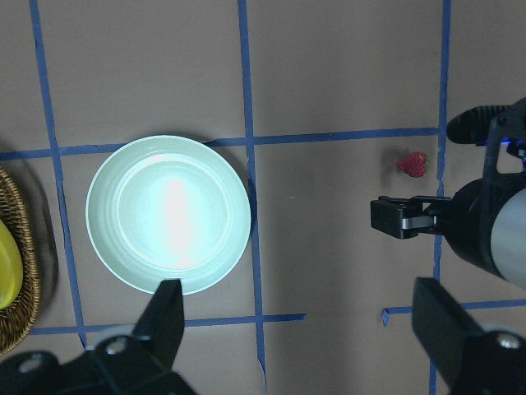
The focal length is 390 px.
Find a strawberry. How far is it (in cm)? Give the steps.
Position in the image: (413, 164)
Edges: (412, 153), (412, 176)
Apparent span = 176 - 153 = 23 px
True span: about 2.7 cm
Distance from the camera = focal length * true span / apparent span = 390 * 2.7 / 23 = 45.8 cm
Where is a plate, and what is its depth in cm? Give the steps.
Position in the image: (168, 209)
Edges: (85, 215), (250, 215)
Apparent span = 250 - 85 = 165 px
True span: about 19.7 cm
Distance from the camera = focal length * true span / apparent span = 390 * 19.7 / 165 = 46.6 cm
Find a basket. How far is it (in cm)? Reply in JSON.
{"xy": [19, 316], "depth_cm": 48.2}
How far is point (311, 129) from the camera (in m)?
0.471
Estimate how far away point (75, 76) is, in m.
0.452
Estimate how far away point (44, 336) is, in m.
0.513
